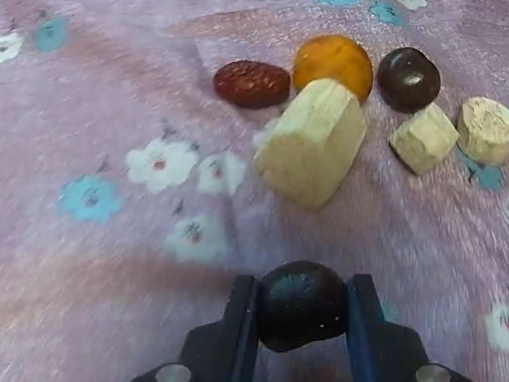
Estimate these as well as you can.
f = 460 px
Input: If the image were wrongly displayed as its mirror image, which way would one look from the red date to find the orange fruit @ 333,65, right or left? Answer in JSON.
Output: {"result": "left"}
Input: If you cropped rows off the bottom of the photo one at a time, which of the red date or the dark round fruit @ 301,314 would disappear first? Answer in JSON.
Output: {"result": "the dark round fruit"}
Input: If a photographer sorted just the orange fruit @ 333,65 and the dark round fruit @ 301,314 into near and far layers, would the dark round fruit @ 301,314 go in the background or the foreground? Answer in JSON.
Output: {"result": "the foreground"}
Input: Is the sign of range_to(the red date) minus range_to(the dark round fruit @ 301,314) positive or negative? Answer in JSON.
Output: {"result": "positive"}
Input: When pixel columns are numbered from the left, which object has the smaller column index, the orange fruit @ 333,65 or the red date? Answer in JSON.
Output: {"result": "the red date"}
